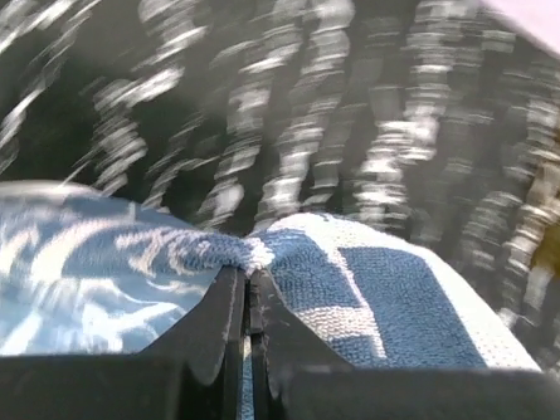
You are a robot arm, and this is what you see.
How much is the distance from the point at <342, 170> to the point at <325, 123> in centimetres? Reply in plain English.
Just about 5.3 centimeters.
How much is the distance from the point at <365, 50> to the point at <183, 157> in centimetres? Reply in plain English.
Just about 23.7 centimeters.
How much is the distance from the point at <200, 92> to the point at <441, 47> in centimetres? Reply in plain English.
Just about 29.7 centimeters.
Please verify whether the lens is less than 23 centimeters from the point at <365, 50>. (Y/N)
N
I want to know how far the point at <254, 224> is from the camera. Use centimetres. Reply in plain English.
I'd estimate 48.6 centimeters.
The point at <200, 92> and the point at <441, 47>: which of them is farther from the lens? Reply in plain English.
The point at <441, 47>.
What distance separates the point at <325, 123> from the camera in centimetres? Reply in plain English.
That's 51.9 centimeters.
